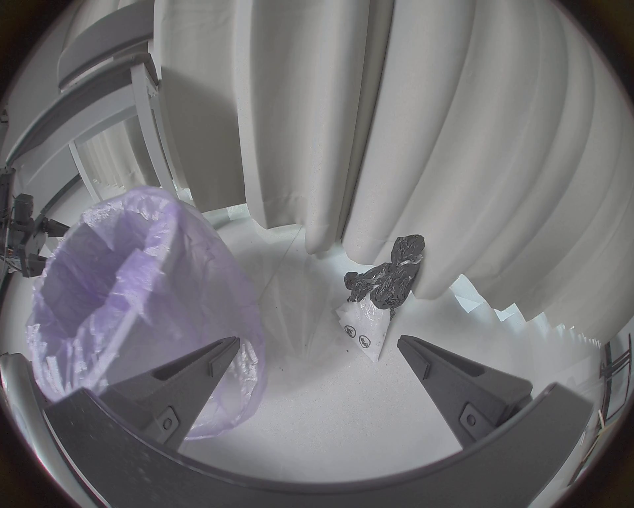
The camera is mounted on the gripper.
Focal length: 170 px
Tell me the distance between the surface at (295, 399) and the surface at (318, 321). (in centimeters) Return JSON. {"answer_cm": 14.3}
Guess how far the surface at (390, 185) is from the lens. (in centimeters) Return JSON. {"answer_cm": 23.0}
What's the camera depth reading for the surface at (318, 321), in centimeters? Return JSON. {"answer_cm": 31.2}
